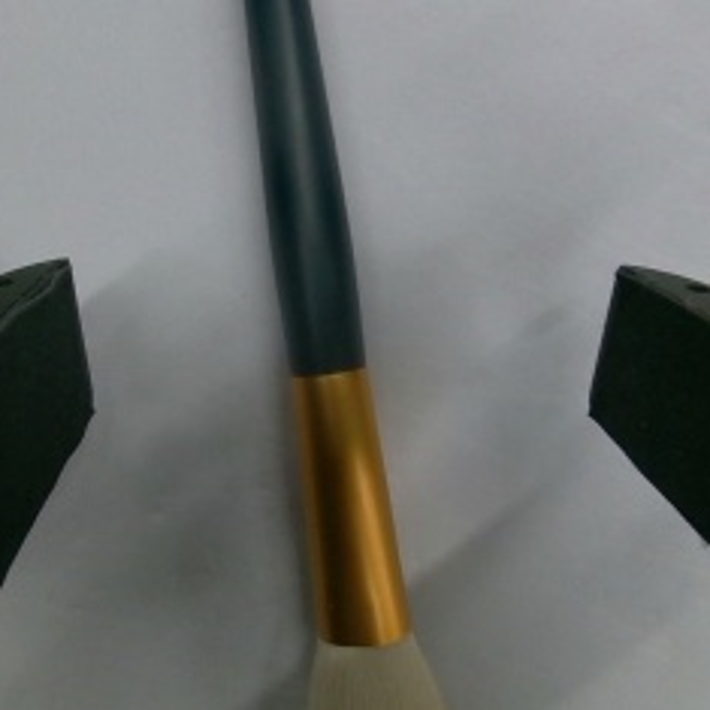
true width of the gold ferrule: 14 millimetres.
the gold ferrule len: 46 millimetres.
Euclidean the brush at (321, 273)–the gold ferrule at (351, 503): 37 millimetres.
camera depth of the brush: 106 millimetres.
